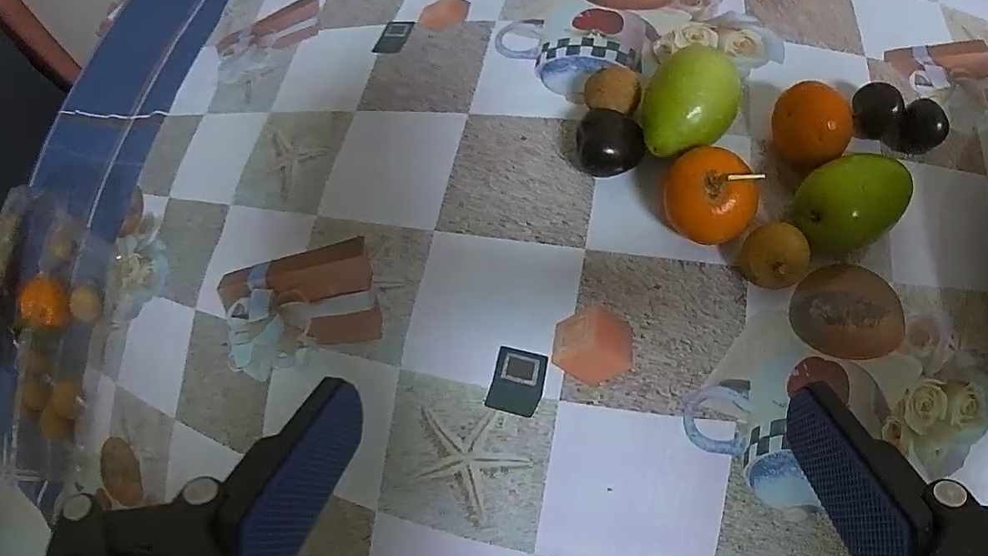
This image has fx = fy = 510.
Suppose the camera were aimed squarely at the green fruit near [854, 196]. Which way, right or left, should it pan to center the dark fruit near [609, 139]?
left
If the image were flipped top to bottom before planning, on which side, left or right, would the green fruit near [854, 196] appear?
right
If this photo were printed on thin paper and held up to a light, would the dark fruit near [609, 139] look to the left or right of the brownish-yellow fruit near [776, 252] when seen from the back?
right
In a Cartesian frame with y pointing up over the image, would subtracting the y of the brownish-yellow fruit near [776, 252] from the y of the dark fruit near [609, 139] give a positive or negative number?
positive
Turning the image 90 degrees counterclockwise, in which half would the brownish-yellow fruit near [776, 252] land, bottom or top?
top
